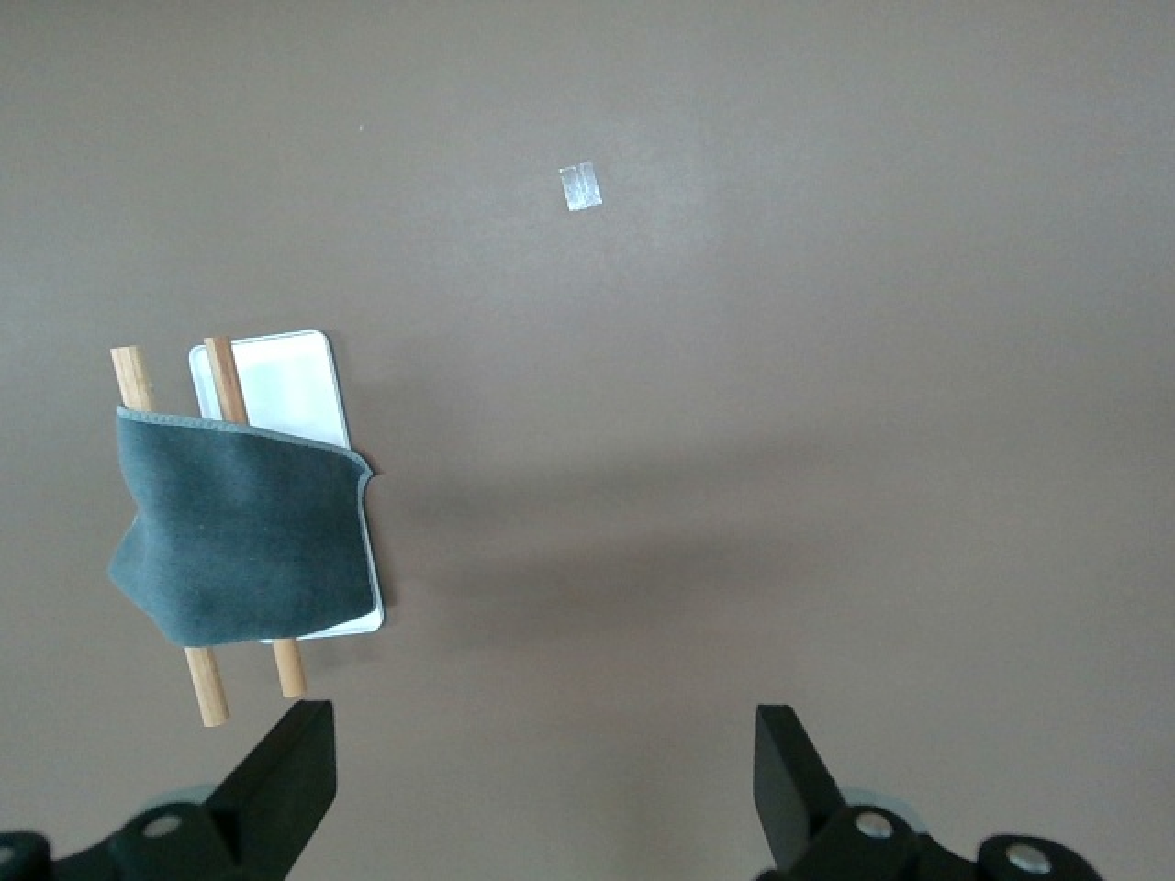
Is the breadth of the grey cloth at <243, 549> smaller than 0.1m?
No
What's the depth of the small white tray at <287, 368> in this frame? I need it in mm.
Roughly 530mm
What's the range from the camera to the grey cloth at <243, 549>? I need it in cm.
Roughly 43.6cm
